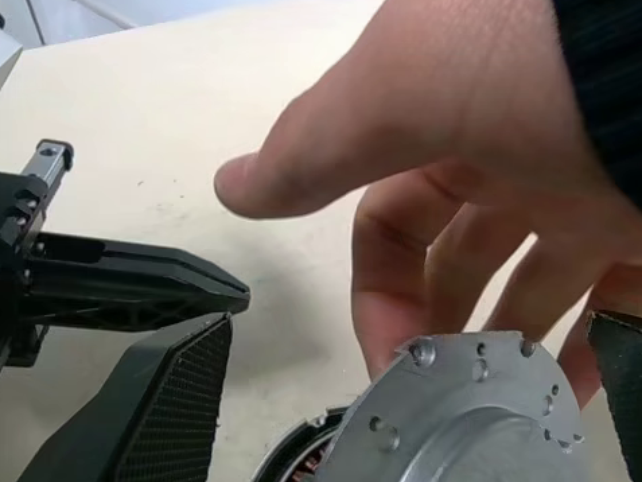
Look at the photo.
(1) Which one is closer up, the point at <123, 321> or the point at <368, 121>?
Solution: point at <368, 121>
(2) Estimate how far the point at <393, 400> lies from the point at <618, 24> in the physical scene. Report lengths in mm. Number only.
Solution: 63
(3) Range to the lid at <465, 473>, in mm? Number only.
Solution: 88
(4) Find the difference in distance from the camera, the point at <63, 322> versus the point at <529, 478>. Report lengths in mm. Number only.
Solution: 74
